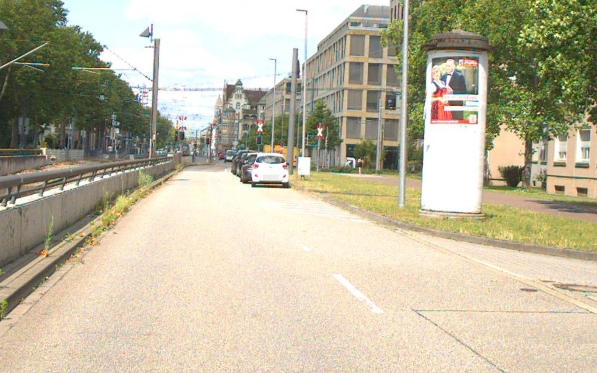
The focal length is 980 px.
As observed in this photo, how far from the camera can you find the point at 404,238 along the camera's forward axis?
19698 millimetres

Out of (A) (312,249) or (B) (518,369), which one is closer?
(B) (518,369)

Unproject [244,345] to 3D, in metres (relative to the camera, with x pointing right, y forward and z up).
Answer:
(-0.46, 8.25, -1.27)

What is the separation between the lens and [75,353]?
773cm

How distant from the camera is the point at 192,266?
538 inches

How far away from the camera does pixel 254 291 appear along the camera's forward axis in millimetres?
11365

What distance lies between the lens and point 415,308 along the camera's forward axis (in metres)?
10.5

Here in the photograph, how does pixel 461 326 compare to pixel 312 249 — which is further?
pixel 312 249

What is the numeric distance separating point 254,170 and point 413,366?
36797mm

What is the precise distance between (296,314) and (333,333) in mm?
1130

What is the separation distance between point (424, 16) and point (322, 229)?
52443mm

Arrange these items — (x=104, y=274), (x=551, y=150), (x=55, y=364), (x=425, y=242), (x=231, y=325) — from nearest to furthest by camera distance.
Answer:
(x=55, y=364)
(x=231, y=325)
(x=104, y=274)
(x=425, y=242)
(x=551, y=150)

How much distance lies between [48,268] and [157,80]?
125 ft

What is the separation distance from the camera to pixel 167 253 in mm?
15415

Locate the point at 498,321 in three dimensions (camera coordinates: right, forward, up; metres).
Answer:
(1.96, 9.85, -1.26)

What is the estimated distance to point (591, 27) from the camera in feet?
97.6

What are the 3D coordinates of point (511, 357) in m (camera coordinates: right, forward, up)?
(1.71, 8.14, -1.32)

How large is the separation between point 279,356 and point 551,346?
2.39 metres

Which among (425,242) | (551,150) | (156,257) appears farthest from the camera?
(551,150)

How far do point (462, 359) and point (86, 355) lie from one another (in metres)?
2.96

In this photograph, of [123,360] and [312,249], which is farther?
[312,249]

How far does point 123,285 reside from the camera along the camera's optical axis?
11595 mm

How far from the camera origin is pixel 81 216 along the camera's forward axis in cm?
1918
